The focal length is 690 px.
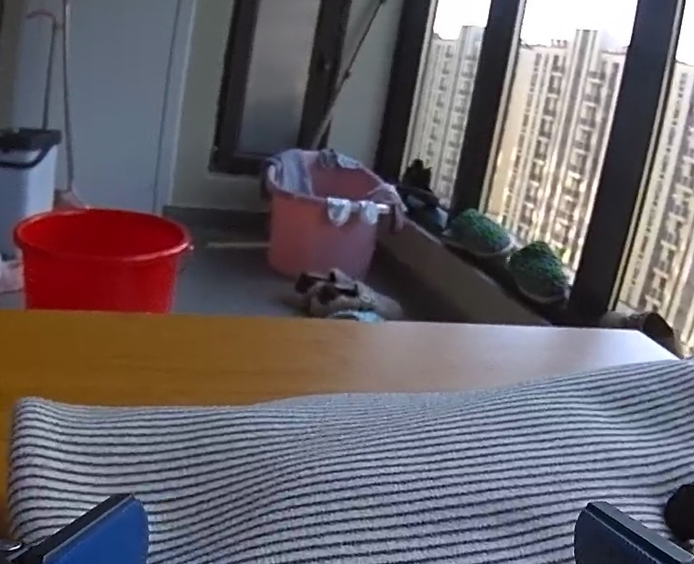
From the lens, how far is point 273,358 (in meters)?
0.37

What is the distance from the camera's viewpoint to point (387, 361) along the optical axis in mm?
390

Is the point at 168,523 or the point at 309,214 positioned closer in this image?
the point at 168,523

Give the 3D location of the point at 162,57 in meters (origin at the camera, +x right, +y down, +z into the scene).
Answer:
(-0.651, -0.805, 2.296)

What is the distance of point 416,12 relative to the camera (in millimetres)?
2456

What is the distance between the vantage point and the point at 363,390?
35.1 centimetres

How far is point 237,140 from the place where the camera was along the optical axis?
2.54 meters

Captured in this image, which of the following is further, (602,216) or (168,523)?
(602,216)

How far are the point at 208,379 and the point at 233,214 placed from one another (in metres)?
2.28

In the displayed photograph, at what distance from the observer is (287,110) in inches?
100.52

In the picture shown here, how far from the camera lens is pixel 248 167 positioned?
2584 millimetres

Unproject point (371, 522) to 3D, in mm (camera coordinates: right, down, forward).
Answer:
(6, 57, 157)

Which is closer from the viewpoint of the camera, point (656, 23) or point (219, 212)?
point (656, 23)

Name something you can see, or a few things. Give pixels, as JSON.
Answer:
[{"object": "red bucket", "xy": [103, 260]}]

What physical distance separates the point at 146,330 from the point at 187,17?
2187 millimetres

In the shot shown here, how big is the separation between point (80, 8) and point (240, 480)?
238.5 centimetres

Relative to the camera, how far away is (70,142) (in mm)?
2084

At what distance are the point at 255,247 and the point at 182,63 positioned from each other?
72.4cm
